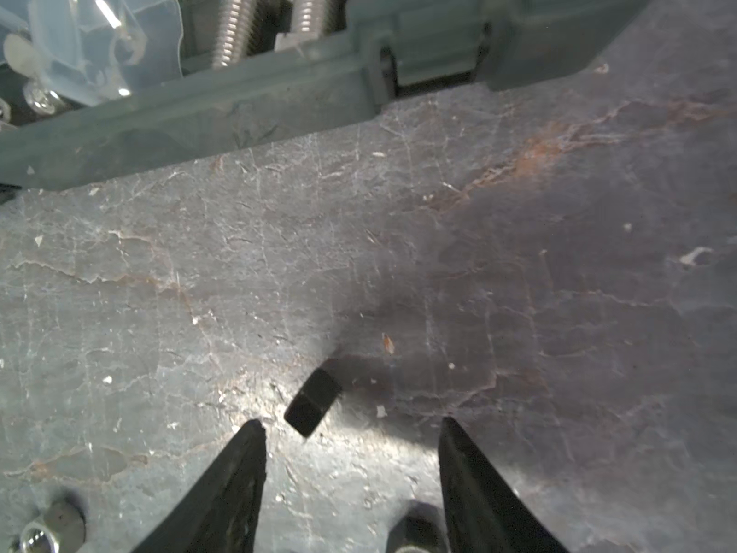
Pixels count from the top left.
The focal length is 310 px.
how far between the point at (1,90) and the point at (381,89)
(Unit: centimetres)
19.6 centimetres
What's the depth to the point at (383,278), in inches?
4.7 inches
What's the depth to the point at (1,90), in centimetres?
14.0 centimetres
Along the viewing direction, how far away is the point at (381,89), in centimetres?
8.9 centimetres
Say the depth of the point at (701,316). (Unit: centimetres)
10.4 centimetres
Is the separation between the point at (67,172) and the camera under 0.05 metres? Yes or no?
No
